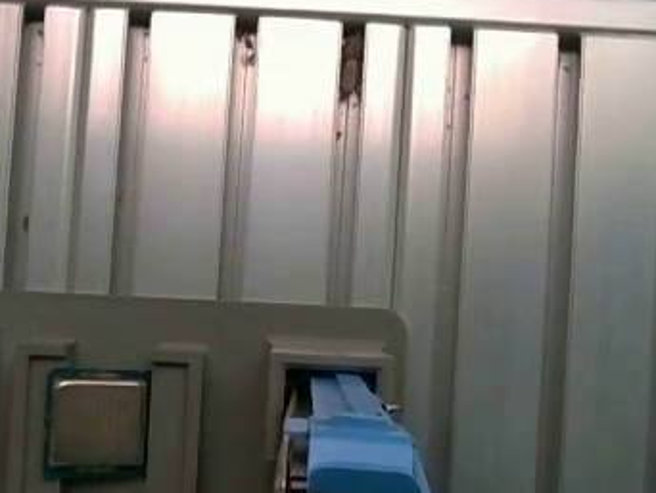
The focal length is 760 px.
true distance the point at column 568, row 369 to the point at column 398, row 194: 3 in
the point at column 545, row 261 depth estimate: 11 in
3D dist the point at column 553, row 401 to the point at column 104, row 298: 7 in
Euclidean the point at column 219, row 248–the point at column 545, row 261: 5 in
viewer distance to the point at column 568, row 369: 11 in
